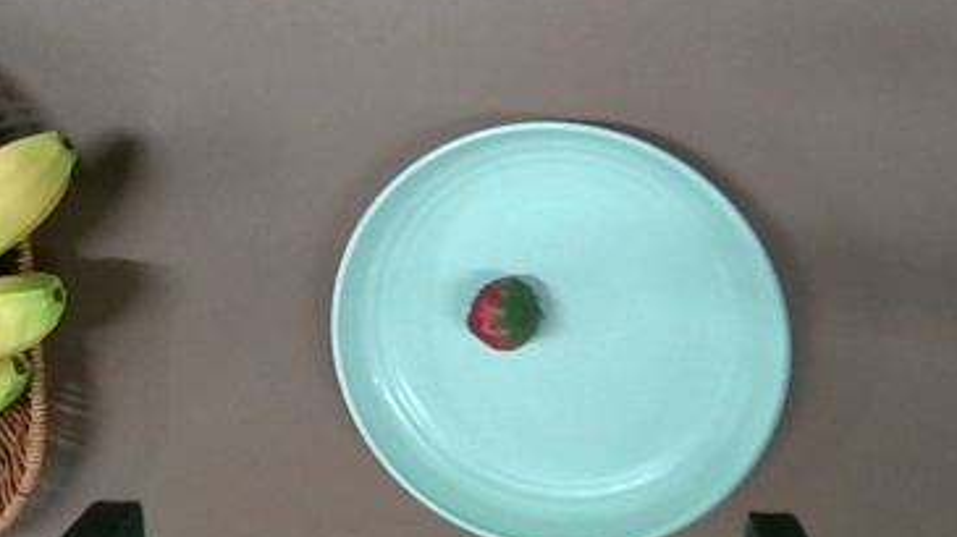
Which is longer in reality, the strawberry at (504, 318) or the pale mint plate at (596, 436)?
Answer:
The pale mint plate.
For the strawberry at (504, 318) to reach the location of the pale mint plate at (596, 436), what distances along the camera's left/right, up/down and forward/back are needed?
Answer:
4.2 centimetres to the right, 5.9 centimetres down, 3.4 centimetres forward.
